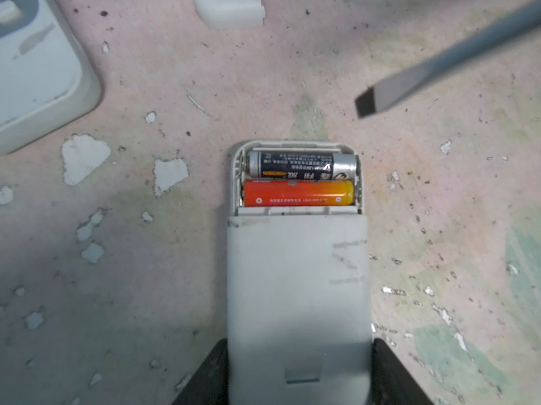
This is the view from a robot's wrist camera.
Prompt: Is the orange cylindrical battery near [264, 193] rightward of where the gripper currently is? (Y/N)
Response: N.

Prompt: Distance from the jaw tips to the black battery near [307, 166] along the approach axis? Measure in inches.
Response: Still 1.1 inches.

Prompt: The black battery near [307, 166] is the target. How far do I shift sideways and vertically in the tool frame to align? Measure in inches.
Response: Aligning the claw with the black battery near [307, 166] in the gripper's frame takes 0.2 inches to the right and 2.4 inches up.

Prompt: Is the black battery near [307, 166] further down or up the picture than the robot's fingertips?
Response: In the picture, the black battery near [307, 166] appears further up.

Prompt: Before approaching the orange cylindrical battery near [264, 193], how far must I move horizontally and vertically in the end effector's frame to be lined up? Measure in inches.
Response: It's 0.5 inches to the left and 2.1 inches up.

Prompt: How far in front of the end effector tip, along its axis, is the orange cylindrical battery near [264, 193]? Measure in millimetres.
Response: Looks like 19 millimetres.

